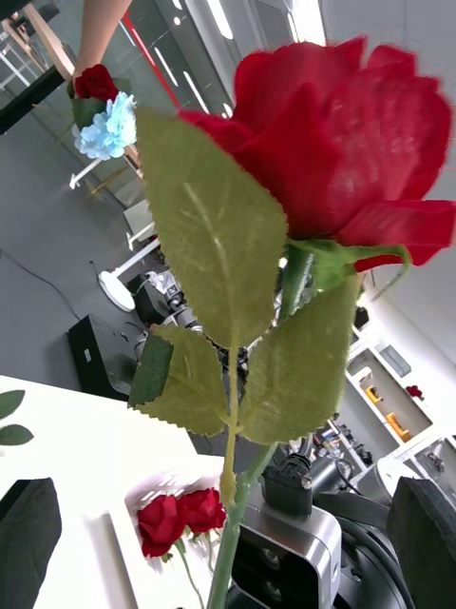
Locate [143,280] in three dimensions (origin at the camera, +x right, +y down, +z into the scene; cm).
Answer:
(-90.0, -26.8, 409.1)

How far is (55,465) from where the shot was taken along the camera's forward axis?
51.2 centimetres

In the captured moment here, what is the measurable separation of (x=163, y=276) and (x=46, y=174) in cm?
169.8

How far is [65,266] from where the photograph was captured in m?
2.932

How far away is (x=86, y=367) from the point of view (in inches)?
83.47

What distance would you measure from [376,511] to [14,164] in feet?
13.061

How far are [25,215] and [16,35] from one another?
6.476 feet

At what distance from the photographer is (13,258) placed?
7.729 feet

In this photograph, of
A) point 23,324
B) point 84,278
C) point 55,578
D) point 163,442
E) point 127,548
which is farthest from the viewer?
point 84,278

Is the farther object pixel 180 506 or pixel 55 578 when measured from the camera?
pixel 180 506

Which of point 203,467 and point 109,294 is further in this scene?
point 109,294

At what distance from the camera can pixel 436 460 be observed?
4.695 meters

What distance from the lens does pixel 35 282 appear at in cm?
240.5

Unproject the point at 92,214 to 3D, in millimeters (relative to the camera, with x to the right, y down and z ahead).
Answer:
(-1614, -1091, 4496)

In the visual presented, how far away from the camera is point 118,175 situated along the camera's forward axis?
5.589 metres

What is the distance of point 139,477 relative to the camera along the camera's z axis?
0.544 metres

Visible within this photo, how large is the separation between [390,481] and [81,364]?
83.96 inches

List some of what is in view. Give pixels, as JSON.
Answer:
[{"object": "red flower", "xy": [343, 144]}]
